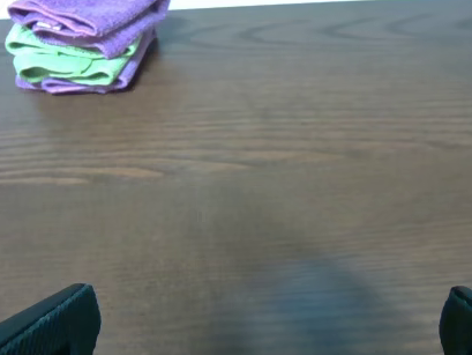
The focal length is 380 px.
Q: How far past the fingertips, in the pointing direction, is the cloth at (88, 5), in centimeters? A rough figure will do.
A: ~34 cm
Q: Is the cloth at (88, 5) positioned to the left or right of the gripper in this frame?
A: Left
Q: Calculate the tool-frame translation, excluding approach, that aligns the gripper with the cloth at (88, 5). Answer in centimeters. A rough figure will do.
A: Left 18 cm and up 6 cm
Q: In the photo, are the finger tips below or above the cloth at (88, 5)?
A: Below
